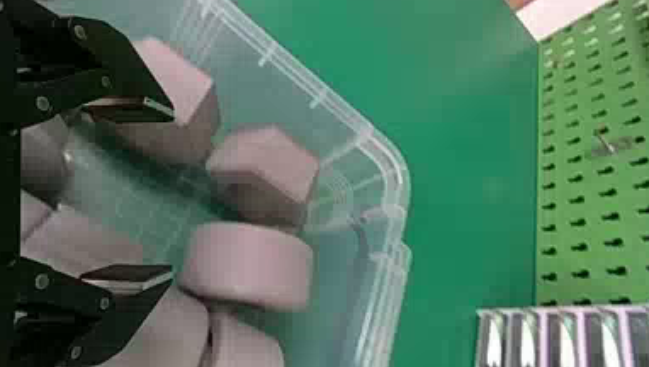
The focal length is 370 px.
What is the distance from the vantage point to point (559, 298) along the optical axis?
59.4 cm

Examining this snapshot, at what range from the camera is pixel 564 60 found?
0.898m

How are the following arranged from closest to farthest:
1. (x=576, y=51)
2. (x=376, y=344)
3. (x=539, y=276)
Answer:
(x=376, y=344) → (x=539, y=276) → (x=576, y=51)

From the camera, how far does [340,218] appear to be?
13.30 inches

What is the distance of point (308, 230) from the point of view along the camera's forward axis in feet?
1.210

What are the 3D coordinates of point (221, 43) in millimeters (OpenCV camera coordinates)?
(-72, -99, 261)

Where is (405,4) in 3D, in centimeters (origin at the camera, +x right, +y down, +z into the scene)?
(14.7, -32.5, 67.0)

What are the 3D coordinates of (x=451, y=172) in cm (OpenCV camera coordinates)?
(20.6, -1.8, 59.7)

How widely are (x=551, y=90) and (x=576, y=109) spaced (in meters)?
0.110

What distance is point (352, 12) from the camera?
573 millimetres

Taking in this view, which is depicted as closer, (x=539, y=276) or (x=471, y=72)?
(x=539, y=276)

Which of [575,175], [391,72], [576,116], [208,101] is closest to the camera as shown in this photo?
[208,101]

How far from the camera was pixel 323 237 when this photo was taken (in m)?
0.344

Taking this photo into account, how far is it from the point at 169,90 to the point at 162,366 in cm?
17.3

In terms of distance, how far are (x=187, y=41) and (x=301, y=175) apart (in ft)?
0.424

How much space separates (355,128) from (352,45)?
31.0cm

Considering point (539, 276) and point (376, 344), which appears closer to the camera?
point (376, 344)

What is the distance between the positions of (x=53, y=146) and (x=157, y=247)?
4.45 inches

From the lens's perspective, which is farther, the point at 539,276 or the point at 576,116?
the point at 576,116

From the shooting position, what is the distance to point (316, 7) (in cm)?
53.0

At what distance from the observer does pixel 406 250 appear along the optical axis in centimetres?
28.1

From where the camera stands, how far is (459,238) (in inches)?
21.96

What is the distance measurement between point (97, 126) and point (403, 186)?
25.4 cm
